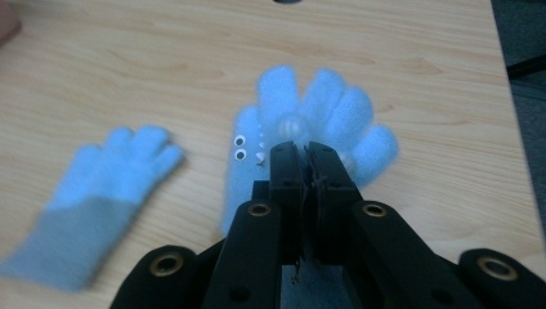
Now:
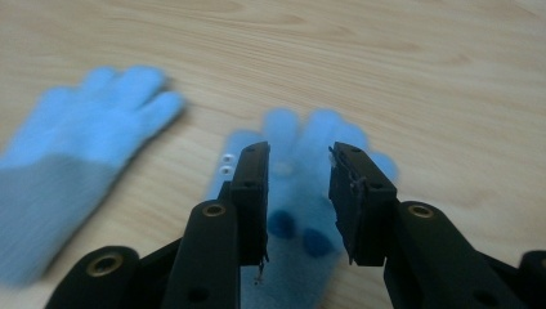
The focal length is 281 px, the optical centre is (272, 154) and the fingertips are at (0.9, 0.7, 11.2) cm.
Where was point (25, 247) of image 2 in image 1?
[80, 263]
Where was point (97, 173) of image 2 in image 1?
[124, 207]
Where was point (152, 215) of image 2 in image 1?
[167, 237]
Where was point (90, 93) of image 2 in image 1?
[114, 148]
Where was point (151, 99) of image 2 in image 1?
[159, 151]
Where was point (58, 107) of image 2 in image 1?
[90, 160]
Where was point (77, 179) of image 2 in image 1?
[111, 213]
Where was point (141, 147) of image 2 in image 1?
[153, 187]
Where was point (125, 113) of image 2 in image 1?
[141, 163]
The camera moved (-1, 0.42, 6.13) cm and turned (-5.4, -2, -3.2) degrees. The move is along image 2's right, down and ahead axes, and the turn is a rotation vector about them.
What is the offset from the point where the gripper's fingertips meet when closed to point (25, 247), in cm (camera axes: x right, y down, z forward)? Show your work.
In image 1: (80, 263)
Lens distortion: small
With the camera's turn undone = (80, 263) rotated by (5.4, 2, 3.2) degrees = (95, 222)
Shift in x = 95 − 25 = 70 px
Pixels from centre = 95 − 272 = -177 px
Depth = (focal length × move right − pixels from centre × move ahead) / shift = (281 × (-1) − (-177) × 6.13) / 70 = (-281 − (-1085.01)) / 70 = 804.01 / 70 = 11.5 cm
Right of the camera = (x − centre x) × depth / focal length = (25 − 272) × 11.5 / 281 = -10.1 cm
Down from the camera = (y − centre y) × depth / focal length = (247 − 154) × 11.5 / 281 = 3.8 cm
Offset = (right, down, depth) − fingertips = (-10.1, 3.8, 11.5) − (0.9, 0.7, 11.2) = (-11.0, 3.1, 0.3) cm
Between the fingers? no
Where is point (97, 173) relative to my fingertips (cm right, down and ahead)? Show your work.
In image 1: (124, 207)
Lens distortion: small
With the camera's turn undone = (124, 207) rotated by (5.4, 2, 3.2) degrees = (136, 172)
Shift in x = 136 − 97 = 39 px
Pixels from centre = 136 − 272 = -136 px
Depth = (focal length × move right − pixels from centre × move ahead) / shift = (281 × (-1) − (-136) × 6.13) / 39 = (-281 − (-833.68)) / 39 = 552.68 / 39 = 14.2 cm
Right of the camera = (x − centre x) × depth / focal length = (97 − 272) × 14.2 / 281 = -8.8 cm
Down from the camera = (y − centre y) × depth / focal length = (173 − 154) × 14.2 / 281 = 1.0 cm
Offset = (right, down, depth) − fingertips = (-8.8, 1.0, 14.2) − (0.9, 0.7, 11.2) = (-9.7, 0.3, 3.0) cm
Between the fingers? no
